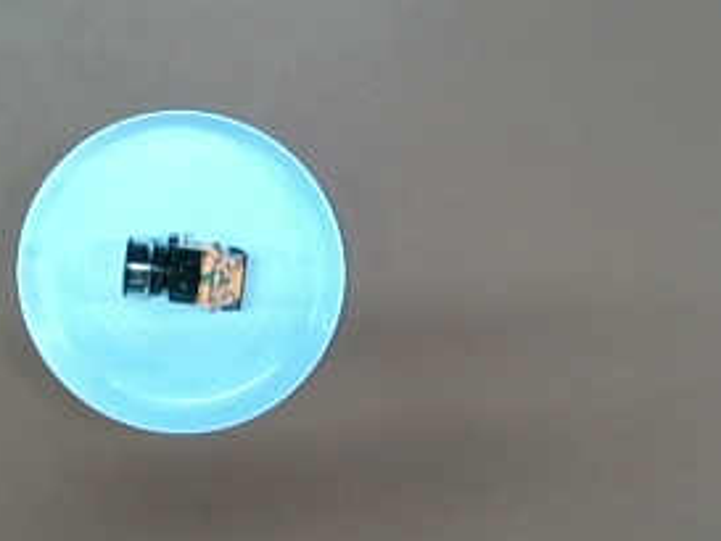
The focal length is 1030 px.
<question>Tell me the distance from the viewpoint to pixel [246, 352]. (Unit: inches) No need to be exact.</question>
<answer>23 in.</answer>
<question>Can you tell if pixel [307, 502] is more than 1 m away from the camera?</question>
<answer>No.</answer>
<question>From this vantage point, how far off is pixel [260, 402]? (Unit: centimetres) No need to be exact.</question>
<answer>59 cm.</answer>
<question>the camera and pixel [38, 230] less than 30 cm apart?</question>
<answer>No.</answer>
